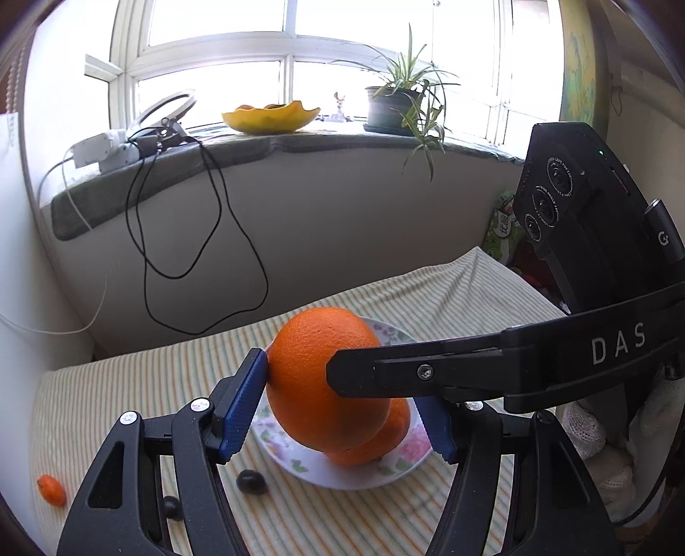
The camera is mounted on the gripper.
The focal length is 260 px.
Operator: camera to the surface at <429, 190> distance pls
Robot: 58.2 cm.
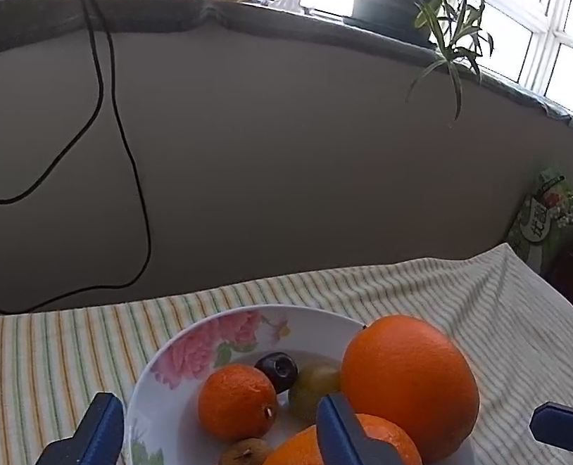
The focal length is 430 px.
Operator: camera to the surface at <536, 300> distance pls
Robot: 40.7 cm.
